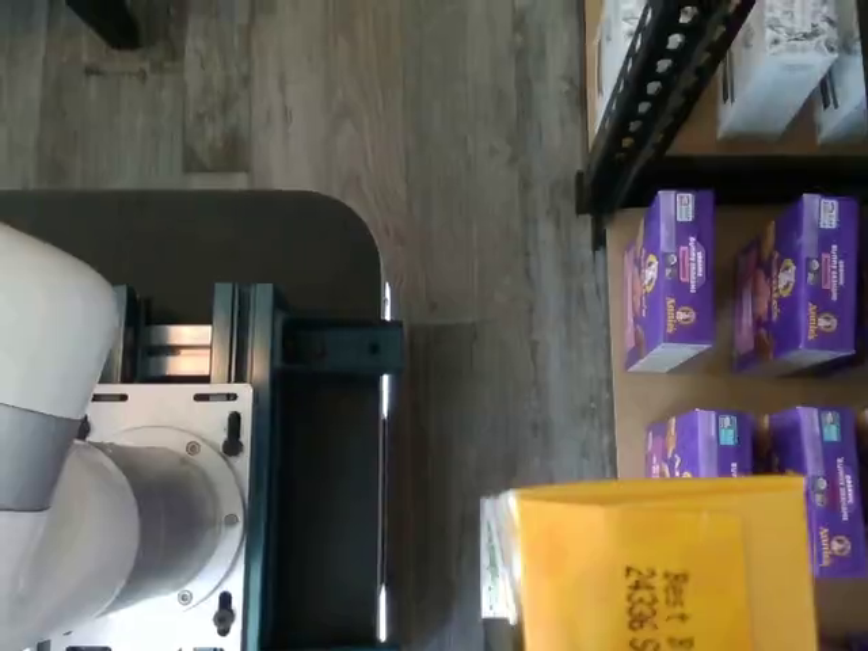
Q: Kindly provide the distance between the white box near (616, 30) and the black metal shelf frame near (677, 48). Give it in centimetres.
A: 18.8
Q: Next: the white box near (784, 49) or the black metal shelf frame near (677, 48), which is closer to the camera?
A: black metal shelf frame
